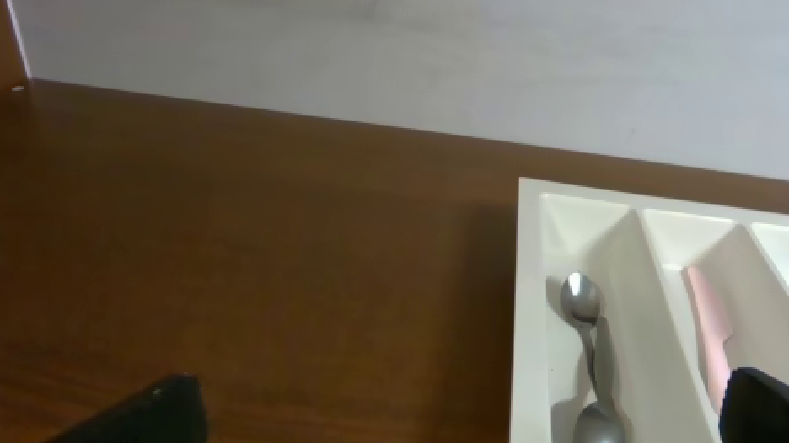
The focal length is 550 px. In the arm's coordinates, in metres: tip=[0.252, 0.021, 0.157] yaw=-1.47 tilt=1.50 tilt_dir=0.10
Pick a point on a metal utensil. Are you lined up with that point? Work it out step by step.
Metal utensil: pixel (597, 426)
Going straight down, the gripper lands: below the image
Error right in the image ≈ 0.084 m
Error up in the image ≈ 0.118 m
Image right, in the arm's axes = (cos(yaw), sin(yaw)) = (cos(-1.47), sin(-1.47)) = (0.101, -0.995)
Image up, in the arm's axes = (-sin(yaw), cos(yaw)) = (0.995, 0.101)
Move = error right × image right + error up × image up = 0.084 × (0.101, -0.995) + 0.118 × (0.995, 0.101) = (0.126, -0.072) m
New position = tip + move = (0.252, 0.021) + (0.126, -0.072) = (0.378, -0.051) m
Distance to move = √(0.126² + (-0.072)²) = 0.145 m
Lined up (within 0.02 m)? 0.145 ≥ 0.02, so no
